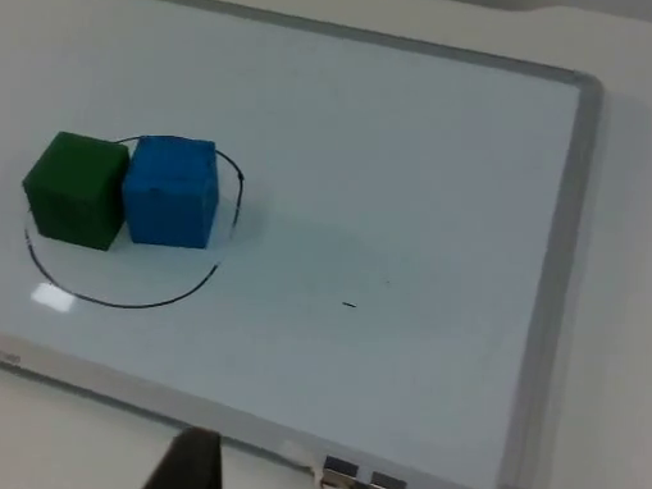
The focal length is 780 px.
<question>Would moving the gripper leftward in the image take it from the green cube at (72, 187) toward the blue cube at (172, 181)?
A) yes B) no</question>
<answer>B</answer>
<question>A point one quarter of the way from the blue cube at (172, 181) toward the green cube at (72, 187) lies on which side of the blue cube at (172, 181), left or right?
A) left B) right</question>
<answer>A</answer>
